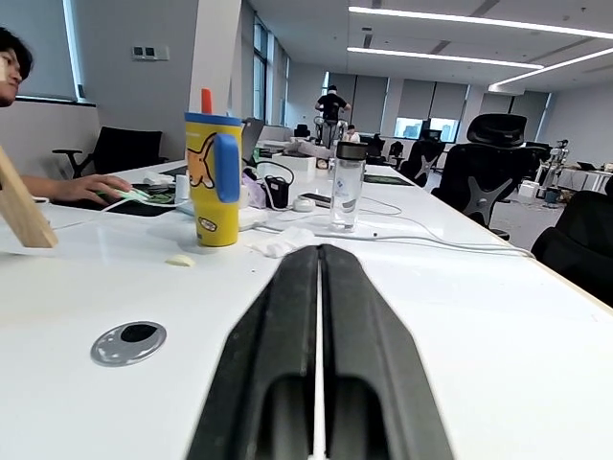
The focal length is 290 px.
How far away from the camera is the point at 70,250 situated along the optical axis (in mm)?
426

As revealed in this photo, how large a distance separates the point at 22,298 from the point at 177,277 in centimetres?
15.4

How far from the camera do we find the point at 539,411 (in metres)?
0.231

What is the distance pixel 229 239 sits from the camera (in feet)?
1.653

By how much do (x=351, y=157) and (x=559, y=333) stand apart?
0.421m

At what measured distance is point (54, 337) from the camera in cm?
25.9

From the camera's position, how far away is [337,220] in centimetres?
62.8

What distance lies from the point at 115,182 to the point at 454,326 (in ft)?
2.392

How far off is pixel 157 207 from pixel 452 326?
647 mm

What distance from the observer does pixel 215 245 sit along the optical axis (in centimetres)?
49.5

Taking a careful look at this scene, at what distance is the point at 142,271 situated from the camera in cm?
39.1

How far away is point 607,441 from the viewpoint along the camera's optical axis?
0.681 feet

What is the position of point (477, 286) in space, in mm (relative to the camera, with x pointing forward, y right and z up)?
(443, 253, -64)

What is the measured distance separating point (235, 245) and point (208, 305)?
0.628 feet

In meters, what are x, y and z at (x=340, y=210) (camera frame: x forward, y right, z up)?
(0.619, 0.063, 0.072)

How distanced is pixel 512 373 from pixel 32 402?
0.387 m

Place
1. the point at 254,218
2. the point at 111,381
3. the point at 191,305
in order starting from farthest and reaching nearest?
the point at 254,218 > the point at 191,305 > the point at 111,381

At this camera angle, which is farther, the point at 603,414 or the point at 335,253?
the point at 603,414

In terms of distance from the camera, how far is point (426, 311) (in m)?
0.358

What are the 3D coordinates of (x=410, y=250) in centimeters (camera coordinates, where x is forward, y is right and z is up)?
(55.6, 19.1, -1.3)

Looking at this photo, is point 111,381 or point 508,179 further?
point 508,179

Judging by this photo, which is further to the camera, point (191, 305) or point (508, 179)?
point (508, 179)

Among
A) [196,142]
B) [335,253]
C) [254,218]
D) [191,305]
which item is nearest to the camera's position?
[335,253]
